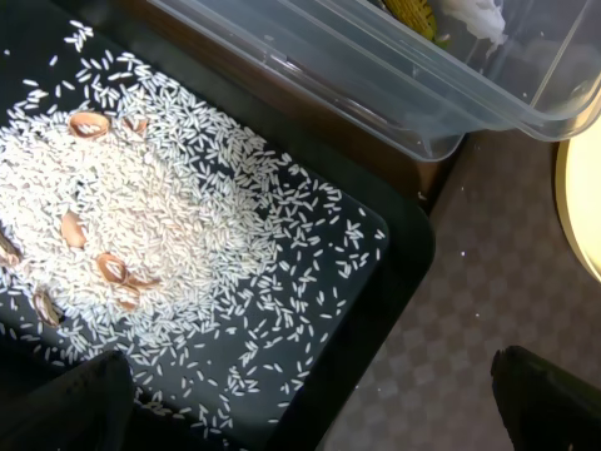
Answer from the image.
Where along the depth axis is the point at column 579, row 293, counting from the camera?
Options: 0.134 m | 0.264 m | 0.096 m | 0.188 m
0.264 m
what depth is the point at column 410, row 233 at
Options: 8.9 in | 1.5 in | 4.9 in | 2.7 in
8.9 in
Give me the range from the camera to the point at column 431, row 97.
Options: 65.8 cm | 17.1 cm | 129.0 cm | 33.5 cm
17.1 cm
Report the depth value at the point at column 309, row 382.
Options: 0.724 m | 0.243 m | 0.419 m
0.243 m
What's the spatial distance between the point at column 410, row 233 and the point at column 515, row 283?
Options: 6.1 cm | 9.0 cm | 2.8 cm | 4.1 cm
9.0 cm
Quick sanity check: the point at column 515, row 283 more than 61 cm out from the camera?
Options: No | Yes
No
